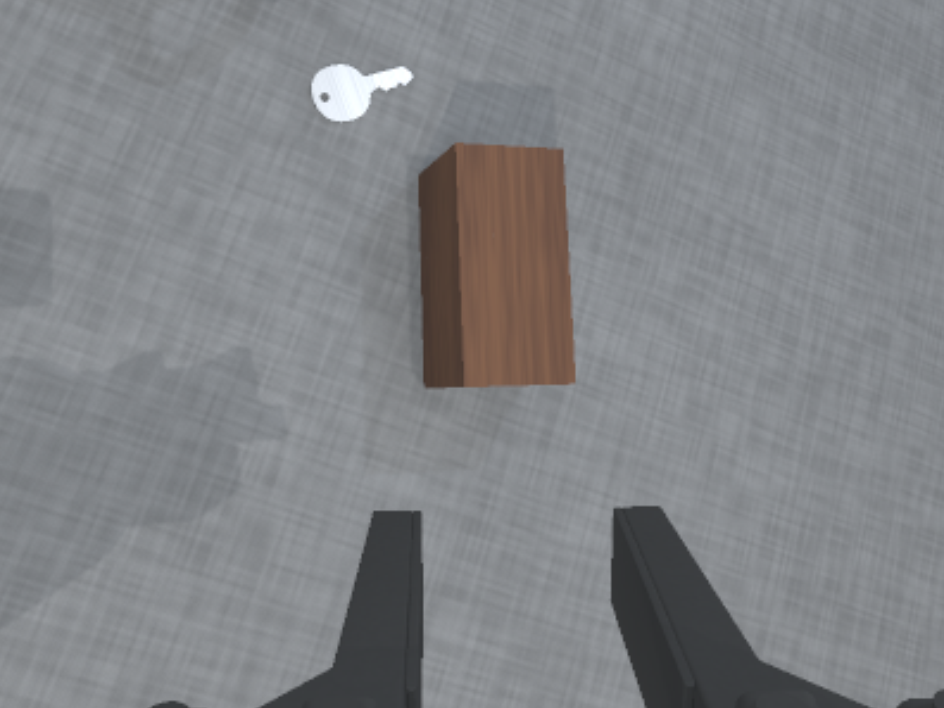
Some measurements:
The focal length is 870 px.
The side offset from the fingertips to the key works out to 4.5 cm to the left.
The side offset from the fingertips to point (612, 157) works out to 7.0 cm to the right.
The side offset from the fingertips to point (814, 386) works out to 16.7 cm to the right.
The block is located 20.2 cm from the end effector's fingertips.
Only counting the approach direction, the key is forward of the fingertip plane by 26.0 cm.
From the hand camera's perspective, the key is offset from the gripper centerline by 5.2 cm up.
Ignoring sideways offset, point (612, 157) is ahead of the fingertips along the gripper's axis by 28.9 cm.
